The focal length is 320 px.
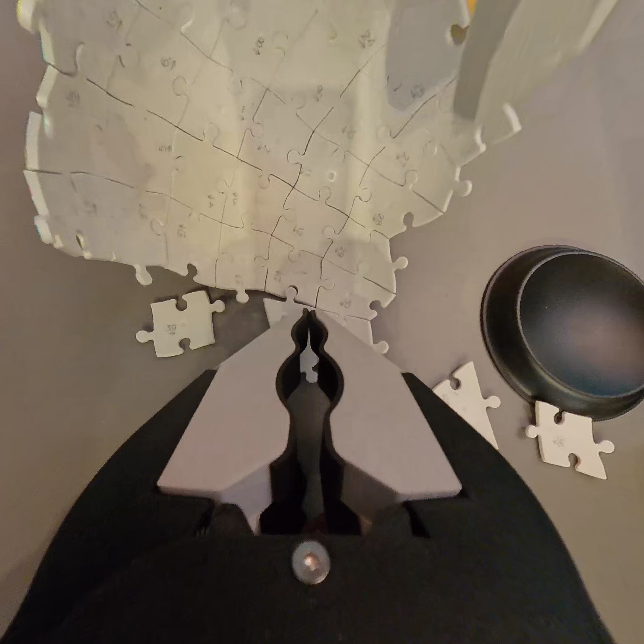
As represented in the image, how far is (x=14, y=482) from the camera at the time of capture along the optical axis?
0.405ft

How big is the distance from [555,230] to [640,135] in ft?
0.297

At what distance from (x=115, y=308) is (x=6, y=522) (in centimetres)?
9.8

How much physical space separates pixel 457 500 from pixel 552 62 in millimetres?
84

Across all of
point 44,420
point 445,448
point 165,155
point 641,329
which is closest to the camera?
point 445,448

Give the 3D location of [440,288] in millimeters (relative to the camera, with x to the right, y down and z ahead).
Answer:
(60, -16, 167)

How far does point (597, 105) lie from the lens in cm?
21.0

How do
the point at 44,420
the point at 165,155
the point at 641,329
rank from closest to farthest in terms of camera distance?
the point at 165,155 < the point at 44,420 < the point at 641,329

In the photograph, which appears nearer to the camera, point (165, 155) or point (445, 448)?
point (445, 448)

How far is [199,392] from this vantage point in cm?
8.5

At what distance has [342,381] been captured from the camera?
0.302 ft

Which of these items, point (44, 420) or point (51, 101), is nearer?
point (51, 101)

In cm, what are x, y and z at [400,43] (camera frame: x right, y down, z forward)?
(2.4, -8.5, 10.7)

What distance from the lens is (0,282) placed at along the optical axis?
0.147 metres

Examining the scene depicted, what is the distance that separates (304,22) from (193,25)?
1.30 inches

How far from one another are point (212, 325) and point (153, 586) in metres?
0.116

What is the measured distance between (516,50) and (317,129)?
0.271 feet

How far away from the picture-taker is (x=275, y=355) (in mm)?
101

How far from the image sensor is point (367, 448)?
71 millimetres

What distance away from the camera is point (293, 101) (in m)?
0.121

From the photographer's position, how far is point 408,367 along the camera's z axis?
154 millimetres

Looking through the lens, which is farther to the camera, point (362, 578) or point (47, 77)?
point (47, 77)

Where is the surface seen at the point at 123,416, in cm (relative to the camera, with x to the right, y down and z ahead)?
(-8.8, 4.3, 13.5)
